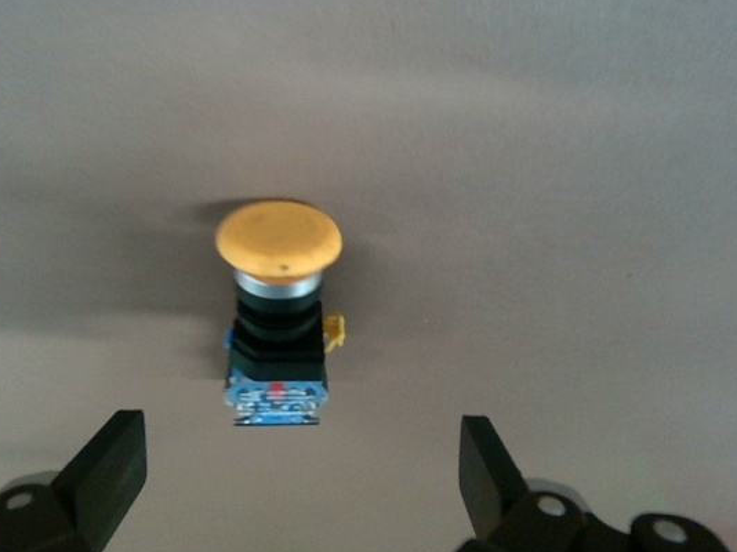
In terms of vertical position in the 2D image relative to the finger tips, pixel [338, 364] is further up.
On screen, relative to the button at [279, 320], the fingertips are lower.
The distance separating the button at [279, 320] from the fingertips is 3.9 cm.
